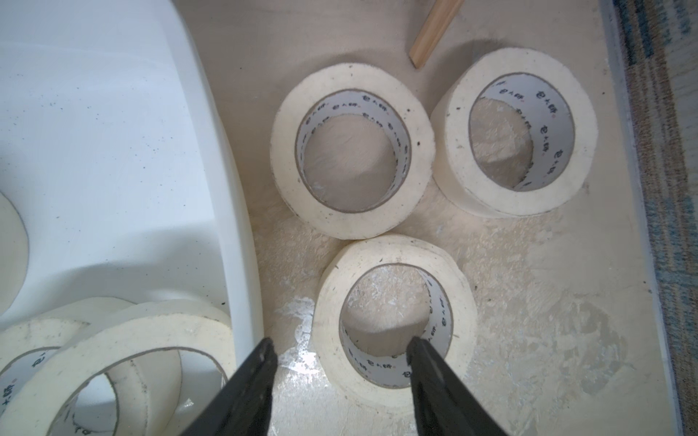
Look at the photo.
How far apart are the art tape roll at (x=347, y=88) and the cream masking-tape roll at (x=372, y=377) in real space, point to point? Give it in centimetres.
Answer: Approx. 19.1 centimetres.
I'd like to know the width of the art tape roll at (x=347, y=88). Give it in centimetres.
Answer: Approx. 11.4 centimetres.
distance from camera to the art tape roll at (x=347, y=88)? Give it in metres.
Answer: Approx. 0.172 metres.
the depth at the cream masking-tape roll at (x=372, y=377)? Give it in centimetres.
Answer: Approx. 17.3 centimetres.
